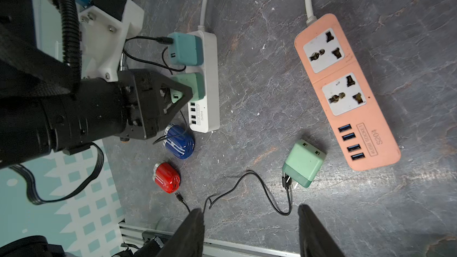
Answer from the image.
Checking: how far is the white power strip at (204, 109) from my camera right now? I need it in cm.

32.7cm from the camera.

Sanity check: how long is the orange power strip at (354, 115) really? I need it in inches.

My estimate is 6.3in.

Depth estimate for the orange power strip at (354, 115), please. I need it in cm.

The depth is 19.6cm.

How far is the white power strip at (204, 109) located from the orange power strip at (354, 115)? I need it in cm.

Roughly 23.2cm in a straight line.

